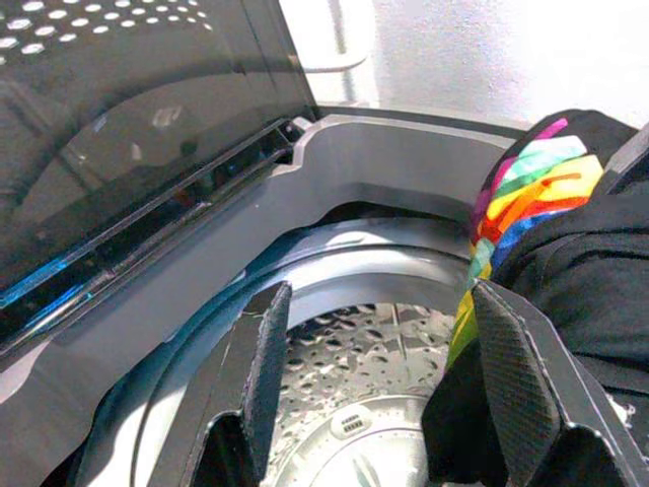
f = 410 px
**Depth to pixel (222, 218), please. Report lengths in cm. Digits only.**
38.3

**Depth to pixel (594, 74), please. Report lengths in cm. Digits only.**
60.5

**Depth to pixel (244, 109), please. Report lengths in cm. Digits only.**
40.0

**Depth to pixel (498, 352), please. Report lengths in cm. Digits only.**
9.4

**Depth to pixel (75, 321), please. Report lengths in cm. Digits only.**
30.0

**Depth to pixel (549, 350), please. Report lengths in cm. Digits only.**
7.8

